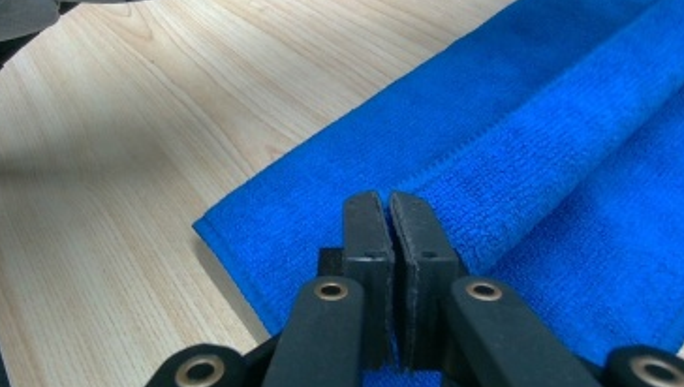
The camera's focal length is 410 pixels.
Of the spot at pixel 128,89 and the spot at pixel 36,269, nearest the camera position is the spot at pixel 36,269.
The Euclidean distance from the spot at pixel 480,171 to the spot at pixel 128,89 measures 20.7 cm.
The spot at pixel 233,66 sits 24.2 cm from the camera.
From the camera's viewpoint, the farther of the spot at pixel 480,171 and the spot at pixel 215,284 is the spot at pixel 215,284.
